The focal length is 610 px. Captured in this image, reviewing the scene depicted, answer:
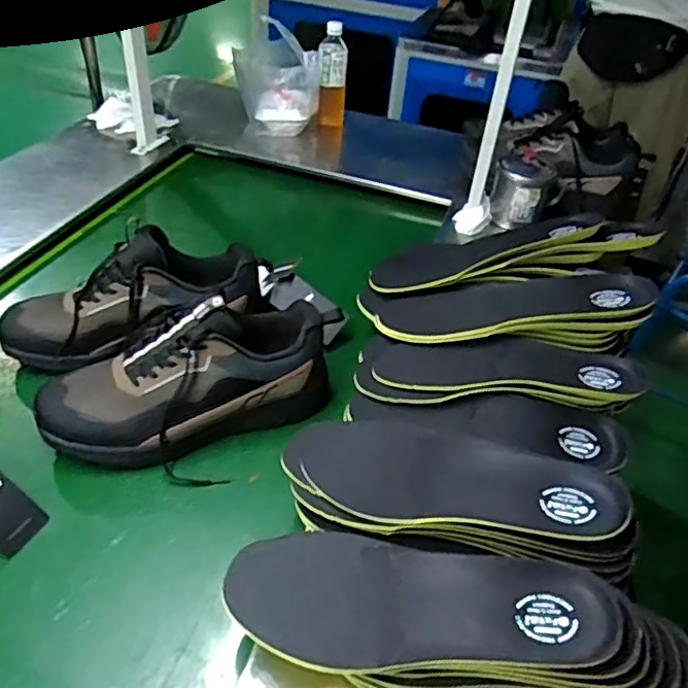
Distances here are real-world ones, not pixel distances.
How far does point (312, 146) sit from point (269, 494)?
99.1 centimetres

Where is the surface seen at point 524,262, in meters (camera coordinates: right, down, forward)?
(0.243, -0.110, 0.823)

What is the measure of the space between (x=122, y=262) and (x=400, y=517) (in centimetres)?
43.5

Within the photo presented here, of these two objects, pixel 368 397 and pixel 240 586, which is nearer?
pixel 240 586

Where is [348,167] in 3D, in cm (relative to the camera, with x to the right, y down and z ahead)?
(1.2, -44.8, 155.1)

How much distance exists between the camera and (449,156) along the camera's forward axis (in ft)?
4.69

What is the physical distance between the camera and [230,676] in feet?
1.69

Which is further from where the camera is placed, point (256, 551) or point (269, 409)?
point (269, 409)

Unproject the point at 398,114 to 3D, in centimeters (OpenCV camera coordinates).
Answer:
(21.6, -91.6, 244.4)

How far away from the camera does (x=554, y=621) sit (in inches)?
17.10

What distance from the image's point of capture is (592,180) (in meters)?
1.11

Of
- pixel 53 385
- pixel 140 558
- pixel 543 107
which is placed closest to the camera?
pixel 140 558

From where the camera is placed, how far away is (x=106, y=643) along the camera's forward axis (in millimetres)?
528

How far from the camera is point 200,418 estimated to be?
2.161 feet

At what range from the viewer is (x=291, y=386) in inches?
26.92

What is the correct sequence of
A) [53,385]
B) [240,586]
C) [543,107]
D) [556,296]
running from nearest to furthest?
[240,586]
[53,385]
[556,296]
[543,107]

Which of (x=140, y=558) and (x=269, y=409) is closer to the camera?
(x=140, y=558)

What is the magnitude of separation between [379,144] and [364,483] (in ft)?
3.87

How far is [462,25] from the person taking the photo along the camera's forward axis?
2.23 meters

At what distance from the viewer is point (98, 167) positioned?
1.14 m

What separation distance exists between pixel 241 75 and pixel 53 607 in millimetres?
1157

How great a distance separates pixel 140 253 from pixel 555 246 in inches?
21.24

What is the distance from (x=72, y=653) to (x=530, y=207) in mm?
921
